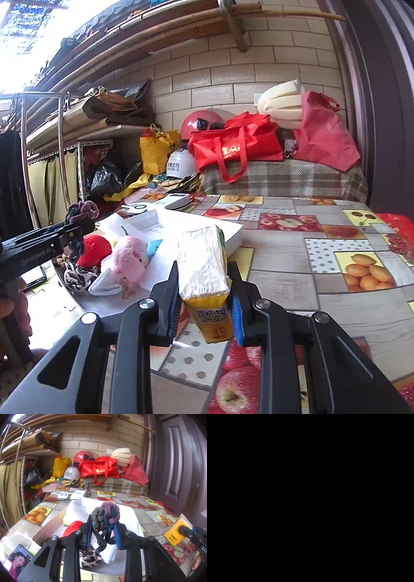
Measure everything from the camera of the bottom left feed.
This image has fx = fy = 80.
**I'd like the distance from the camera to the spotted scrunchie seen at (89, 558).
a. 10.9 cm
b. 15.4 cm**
a.

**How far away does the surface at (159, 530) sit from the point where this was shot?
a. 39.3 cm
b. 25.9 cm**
b.

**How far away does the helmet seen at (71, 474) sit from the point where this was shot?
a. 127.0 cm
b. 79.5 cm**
b.

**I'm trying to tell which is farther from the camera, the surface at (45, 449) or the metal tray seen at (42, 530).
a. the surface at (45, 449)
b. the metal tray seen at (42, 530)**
a.

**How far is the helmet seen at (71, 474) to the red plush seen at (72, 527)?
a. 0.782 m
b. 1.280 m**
a.

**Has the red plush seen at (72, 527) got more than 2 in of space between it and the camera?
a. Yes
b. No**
a.

